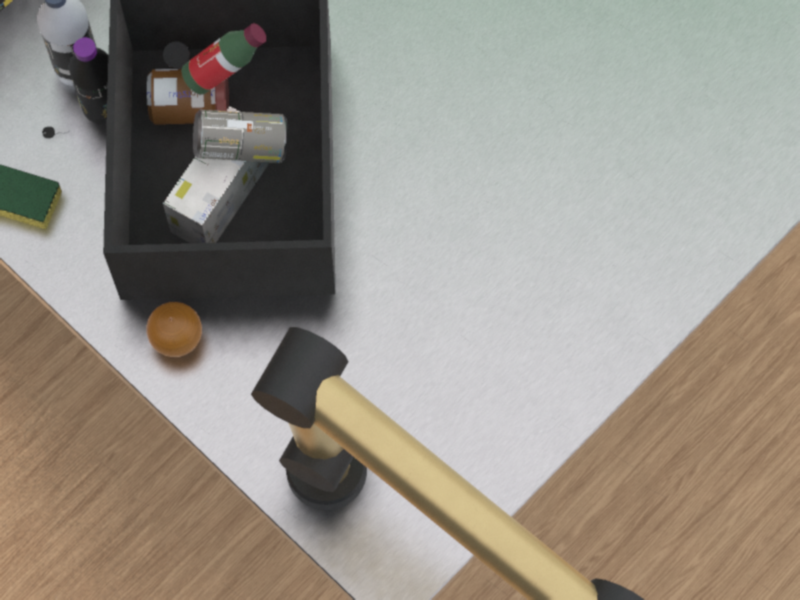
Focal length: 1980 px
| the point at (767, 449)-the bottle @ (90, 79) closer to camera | bottle @ (90, 79) |
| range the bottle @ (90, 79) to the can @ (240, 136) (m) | 0.24 |
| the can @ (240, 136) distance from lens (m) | 2.66 |
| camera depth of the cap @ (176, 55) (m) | 2.79 |
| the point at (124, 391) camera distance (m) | 3.53 |
